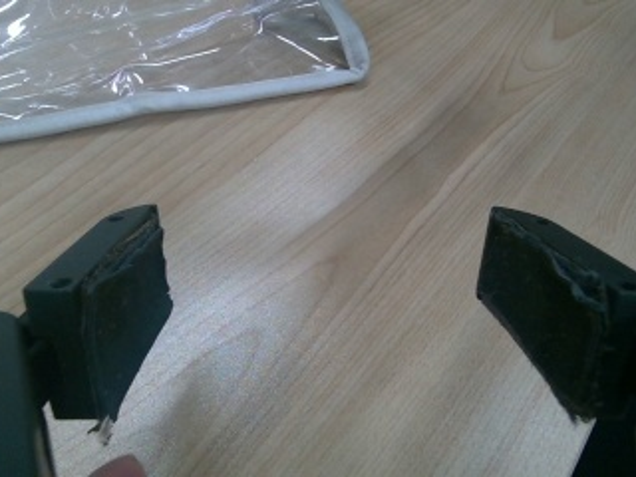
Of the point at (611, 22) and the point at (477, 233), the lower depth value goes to the point at (477, 233).
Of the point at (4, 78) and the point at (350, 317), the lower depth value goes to the point at (350, 317).
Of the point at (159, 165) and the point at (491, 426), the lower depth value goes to the point at (491, 426).
